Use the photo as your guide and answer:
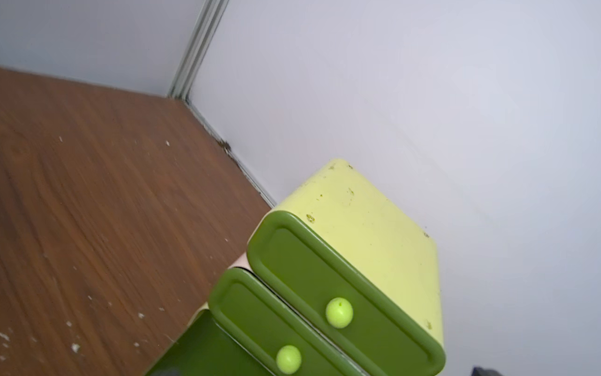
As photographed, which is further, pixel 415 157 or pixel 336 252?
pixel 415 157

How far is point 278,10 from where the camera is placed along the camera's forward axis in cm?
67.4

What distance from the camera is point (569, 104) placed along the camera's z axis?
44.8 centimetres

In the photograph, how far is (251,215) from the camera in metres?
0.67

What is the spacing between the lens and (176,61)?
0.79 metres

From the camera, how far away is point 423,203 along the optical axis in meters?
0.55

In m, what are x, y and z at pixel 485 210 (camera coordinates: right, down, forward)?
(0.303, 0.035, 0.507)

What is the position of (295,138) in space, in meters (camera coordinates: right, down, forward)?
(-0.008, -0.096, 0.671)

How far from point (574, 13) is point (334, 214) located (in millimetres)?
444

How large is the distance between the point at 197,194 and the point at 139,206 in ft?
0.41

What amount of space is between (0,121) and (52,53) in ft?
0.65

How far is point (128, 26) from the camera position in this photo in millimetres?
667

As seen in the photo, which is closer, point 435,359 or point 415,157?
point 435,359

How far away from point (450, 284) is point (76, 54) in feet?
2.64

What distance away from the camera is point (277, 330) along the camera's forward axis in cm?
28.9

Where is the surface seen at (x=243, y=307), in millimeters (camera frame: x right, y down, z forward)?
(-54, 106, 292)

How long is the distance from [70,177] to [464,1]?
25.45 inches

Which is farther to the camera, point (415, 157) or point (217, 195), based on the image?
point (217, 195)

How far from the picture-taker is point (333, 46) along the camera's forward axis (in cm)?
61.9

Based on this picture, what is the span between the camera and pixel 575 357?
0.45m

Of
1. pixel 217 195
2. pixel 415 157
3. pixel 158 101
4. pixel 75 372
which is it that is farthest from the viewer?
pixel 158 101

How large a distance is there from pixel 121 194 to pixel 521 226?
631 mm

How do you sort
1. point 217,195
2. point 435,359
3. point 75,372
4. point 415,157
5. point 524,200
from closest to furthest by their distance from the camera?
point 435,359, point 75,372, point 524,200, point 415,157, point 217,195
